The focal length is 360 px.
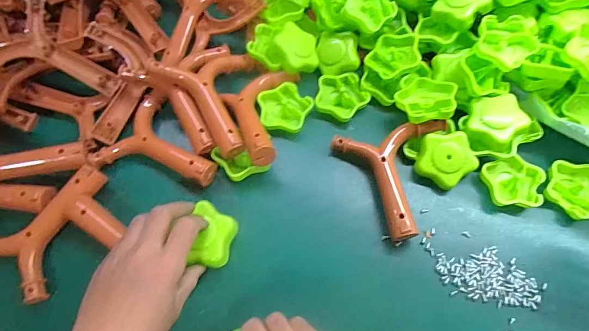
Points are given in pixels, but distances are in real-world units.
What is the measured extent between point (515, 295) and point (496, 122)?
18.6cm

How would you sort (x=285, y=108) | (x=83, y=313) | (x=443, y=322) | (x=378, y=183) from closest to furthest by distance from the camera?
(x=83, y=313) → (x=443, y=322) → (x=378, y=183) → (x=285, y=108)

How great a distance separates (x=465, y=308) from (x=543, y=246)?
116 mm

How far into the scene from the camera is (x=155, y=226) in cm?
30.8

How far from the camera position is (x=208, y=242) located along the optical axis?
35.2cm

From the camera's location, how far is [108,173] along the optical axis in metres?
0.416

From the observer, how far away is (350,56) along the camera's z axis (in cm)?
45.2

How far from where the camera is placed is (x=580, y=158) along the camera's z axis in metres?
0.430

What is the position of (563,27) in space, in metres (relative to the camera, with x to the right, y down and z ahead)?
(0.299, -0.153, 0.384)

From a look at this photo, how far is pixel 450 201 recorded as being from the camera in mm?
411

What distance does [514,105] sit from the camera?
0.392 meters

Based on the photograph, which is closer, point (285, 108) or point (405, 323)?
point (405, 323)

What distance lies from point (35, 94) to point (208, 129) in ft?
0.782

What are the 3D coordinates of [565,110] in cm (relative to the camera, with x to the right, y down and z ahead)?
(31.5, -6.4, 40.1)

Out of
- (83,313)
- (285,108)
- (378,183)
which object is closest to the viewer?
(83,313)

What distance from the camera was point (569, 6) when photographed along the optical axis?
15.37 inches

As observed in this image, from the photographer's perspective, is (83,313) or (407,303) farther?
(407,303)

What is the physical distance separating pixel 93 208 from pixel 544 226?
19.55 inches

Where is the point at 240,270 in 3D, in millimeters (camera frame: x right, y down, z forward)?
(-56, 112, 379)

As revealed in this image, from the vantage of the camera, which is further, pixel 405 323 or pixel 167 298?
pixel 405 323

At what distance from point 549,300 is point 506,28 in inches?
11.94

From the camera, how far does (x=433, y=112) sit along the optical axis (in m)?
0.387

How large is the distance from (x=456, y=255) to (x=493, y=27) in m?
0.264
